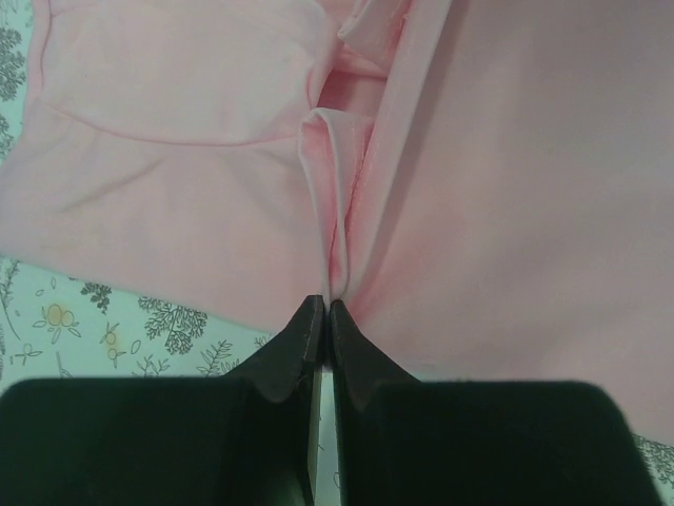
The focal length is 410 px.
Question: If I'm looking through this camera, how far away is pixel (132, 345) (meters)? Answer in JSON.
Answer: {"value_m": 0.235}

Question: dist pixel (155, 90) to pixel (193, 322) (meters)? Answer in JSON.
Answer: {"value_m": 0.129}

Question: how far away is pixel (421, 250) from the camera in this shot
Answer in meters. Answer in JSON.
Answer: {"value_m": 0.178}

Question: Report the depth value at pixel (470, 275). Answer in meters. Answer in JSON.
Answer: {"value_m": 0.175}

